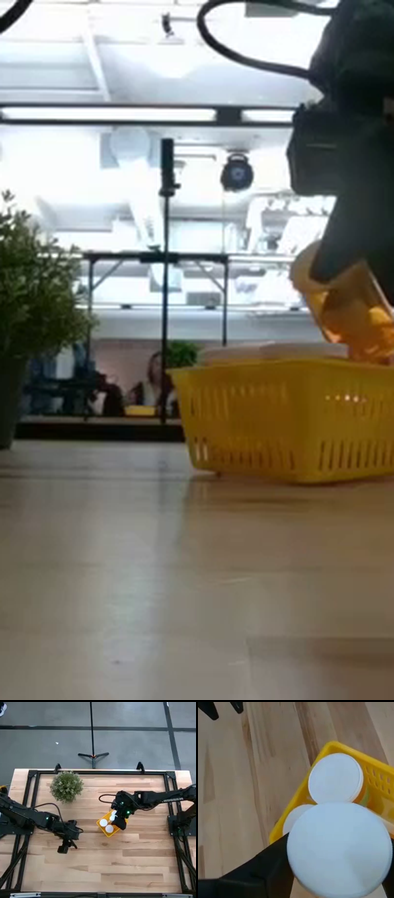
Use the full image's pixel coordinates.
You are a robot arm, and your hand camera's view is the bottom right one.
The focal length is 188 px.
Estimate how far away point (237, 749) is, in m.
0.312
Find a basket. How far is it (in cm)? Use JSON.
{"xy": [391, 785], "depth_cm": 15.3}
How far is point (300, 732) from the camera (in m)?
0.261
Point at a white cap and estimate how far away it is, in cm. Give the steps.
Location: (339, 849)
Endpoints: (287, 851), (391, 851)
Apparent size = 391 - 287 = 104 px
Real size ≈ 4.4 cm
Distance from the camera = focal length * real size / apparent size = 188 * 4.4 / 104 = 8.0 cm
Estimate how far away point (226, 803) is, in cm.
30.1
